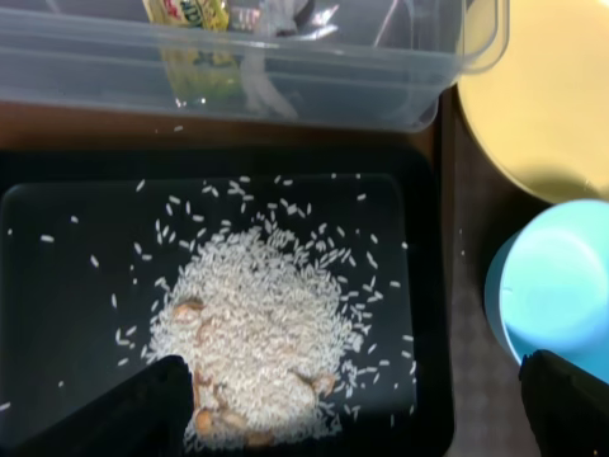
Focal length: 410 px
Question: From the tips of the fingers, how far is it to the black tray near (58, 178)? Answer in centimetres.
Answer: About 23.9 cm

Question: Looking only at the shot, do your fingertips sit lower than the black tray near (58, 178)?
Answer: Yes

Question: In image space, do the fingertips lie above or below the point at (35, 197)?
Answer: Below

